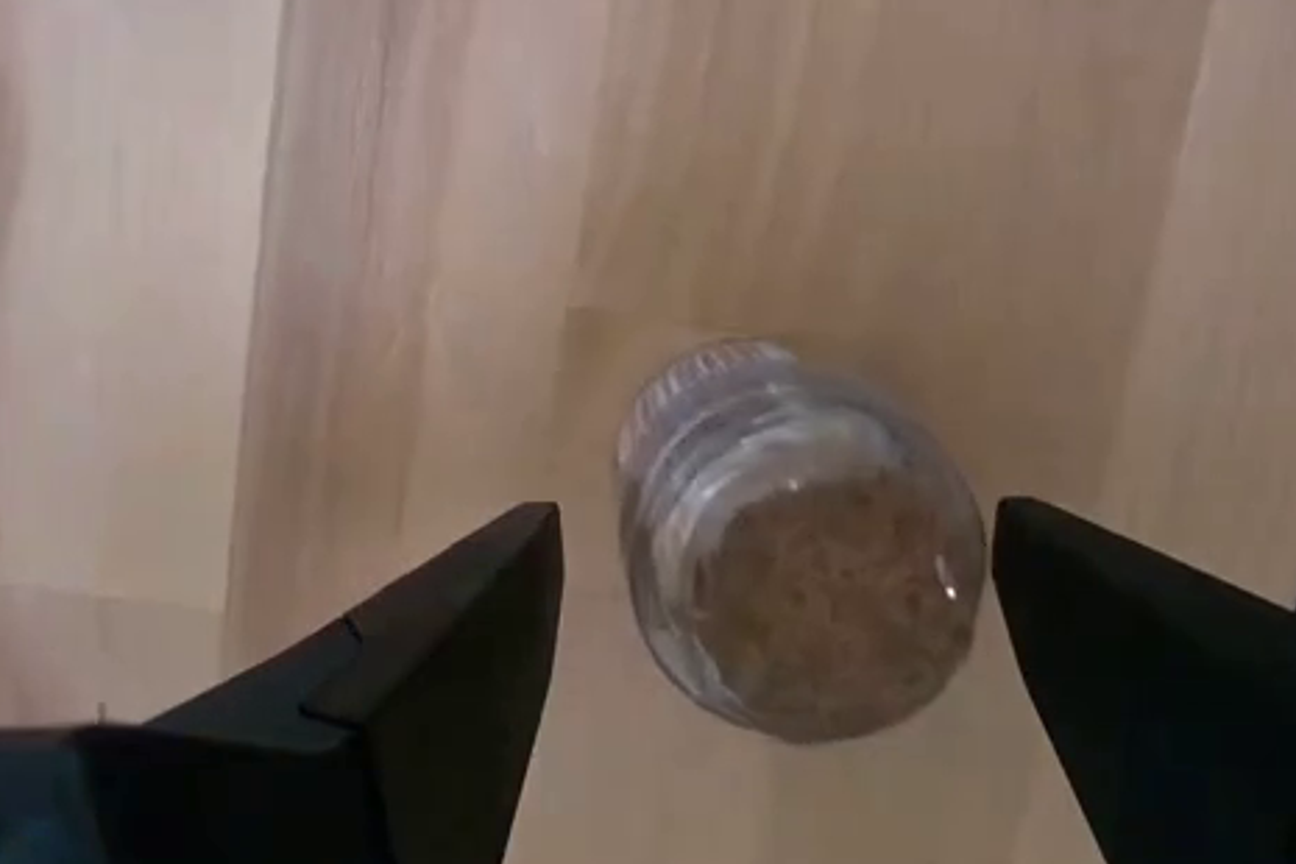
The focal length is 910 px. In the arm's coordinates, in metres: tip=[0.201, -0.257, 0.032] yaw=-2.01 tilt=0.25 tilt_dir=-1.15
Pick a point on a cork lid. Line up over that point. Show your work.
Cork lid: at (812, 569)
Going straight down, the gripper lands at: (765, 545)
Gap right in the image ≈ -0.001 m
Gap up in the image ≈ 0.004 m
Image right, in the arm's axes = (cos(yaw), sin(yaw)) = (cos(-2.01), sin(-2.01)) = (-0.425, -0.905)
Image up, in the arm's axes = (-sin(yaw), cos(yaw)) = (0.905, -0.425)
Move = gap right × image right + gap up × image up = -0.001 × (-0.425, -0.905) + 0.004 × (0.905, -0.425) = (0.004, -0.001) m
New position = tip + move = (0.201, -0.257) + (0.004, -0.001) = (0.205, -0.258) m
Length of the move = √(0.004² + (-0.001)²) = 0.004 m
Lined up to begin with (within 0.02 m)? 0.004 < 0.02, so yes
